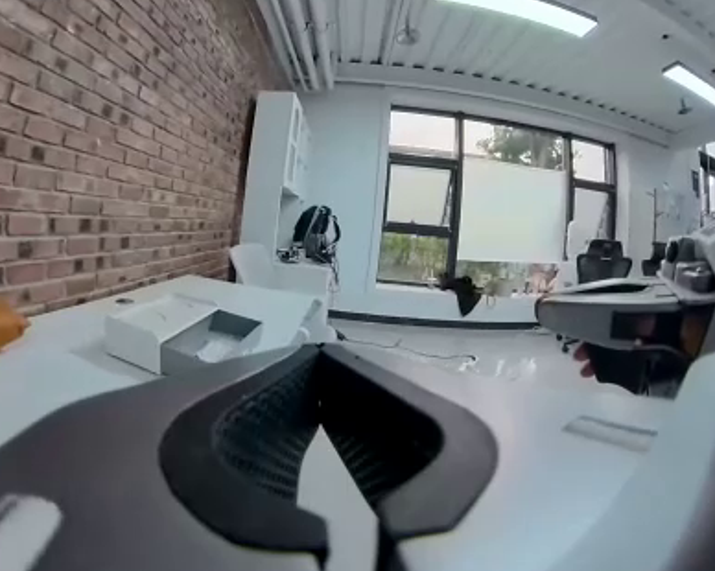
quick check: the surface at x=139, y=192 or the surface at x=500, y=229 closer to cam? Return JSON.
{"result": "surface at x=139, y=192"}
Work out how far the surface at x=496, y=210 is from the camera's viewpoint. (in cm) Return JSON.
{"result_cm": 329}
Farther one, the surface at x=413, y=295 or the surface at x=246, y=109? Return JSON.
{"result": "surface at x=413, y=295"}
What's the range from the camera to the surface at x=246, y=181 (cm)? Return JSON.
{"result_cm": 176}
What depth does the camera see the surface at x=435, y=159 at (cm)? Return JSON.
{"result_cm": 309}
